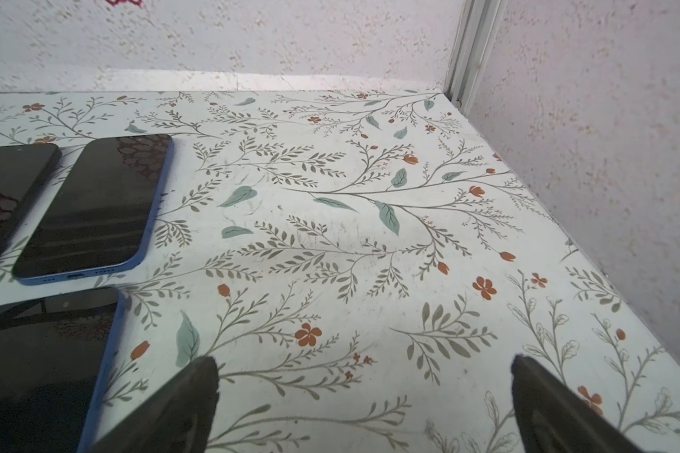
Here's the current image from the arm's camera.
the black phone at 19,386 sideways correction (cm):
left: 16.8
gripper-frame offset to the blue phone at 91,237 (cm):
left: 18.7, then down: 2.9, then forward: 11.7
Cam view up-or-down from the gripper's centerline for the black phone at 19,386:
down
